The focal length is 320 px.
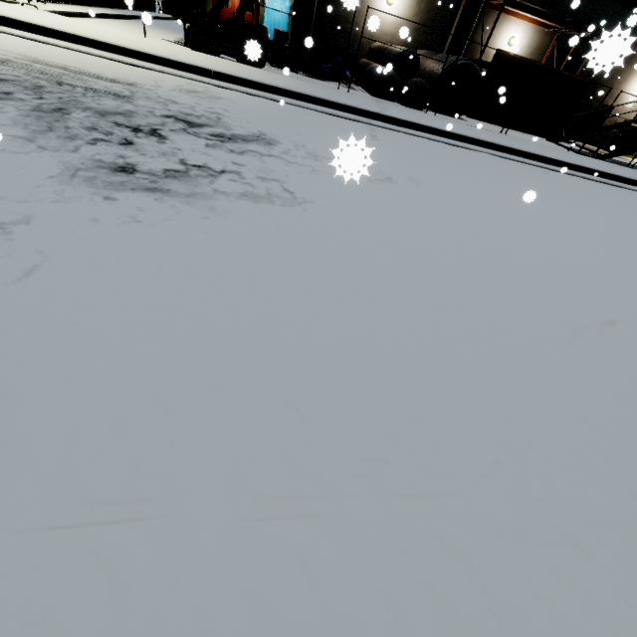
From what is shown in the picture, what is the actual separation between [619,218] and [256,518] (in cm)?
926

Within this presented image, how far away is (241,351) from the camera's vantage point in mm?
1844

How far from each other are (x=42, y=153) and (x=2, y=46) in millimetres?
5481

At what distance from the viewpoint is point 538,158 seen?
987 cm

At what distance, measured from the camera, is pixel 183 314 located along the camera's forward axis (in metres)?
1.98

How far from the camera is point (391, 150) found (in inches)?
265

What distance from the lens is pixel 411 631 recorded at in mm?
1103

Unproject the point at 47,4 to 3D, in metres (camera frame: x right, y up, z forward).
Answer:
(-8.55, 9.90, 10.04)

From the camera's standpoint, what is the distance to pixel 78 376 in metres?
1.52

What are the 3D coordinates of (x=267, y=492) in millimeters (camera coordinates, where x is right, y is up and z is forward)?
(-216, -731, 1340)

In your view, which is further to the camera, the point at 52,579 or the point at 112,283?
the point at 112,283

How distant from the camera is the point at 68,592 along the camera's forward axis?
0.99 meters

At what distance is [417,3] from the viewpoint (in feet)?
51.1

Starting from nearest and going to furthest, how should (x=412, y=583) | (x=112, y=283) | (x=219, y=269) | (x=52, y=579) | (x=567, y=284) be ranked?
(x=52, y=579)
(x=412, y=583)
(x=112, y=283)
(x=219, y=269)
(x=567, y=284)

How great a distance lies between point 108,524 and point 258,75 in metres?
10.8

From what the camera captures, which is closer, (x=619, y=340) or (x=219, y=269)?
(x=219, y=269)

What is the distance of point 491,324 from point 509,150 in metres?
9.66

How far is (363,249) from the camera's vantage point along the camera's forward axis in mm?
3123

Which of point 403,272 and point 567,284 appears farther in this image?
point 567,284

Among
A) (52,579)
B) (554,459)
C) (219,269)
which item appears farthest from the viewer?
(219,269)

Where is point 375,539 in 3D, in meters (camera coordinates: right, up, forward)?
(0.23, -0.90, 1.29)

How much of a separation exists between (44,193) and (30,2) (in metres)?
12.5

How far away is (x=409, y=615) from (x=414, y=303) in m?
1.98
